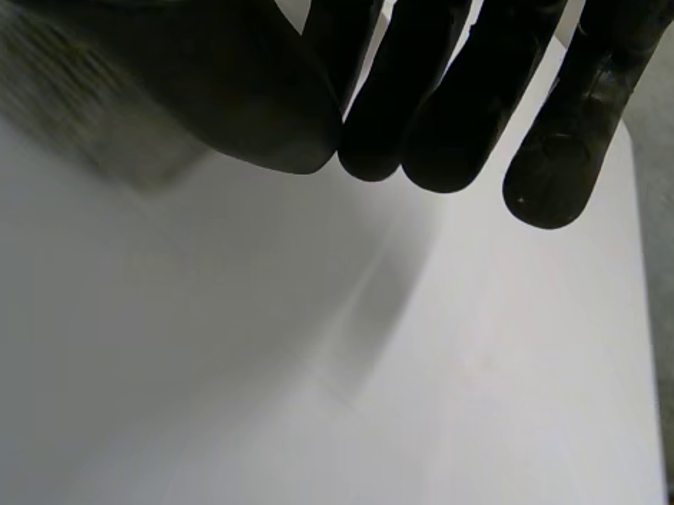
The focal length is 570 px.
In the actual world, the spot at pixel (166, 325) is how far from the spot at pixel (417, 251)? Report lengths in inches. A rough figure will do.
4 inches
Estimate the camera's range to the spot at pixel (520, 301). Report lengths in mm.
232 millimetres
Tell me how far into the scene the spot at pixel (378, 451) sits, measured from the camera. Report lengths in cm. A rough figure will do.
15 centimetres
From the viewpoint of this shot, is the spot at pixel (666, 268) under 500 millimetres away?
no
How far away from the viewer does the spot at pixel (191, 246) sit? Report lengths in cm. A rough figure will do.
15 centimetres
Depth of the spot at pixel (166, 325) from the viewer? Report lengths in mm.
133 millimetres
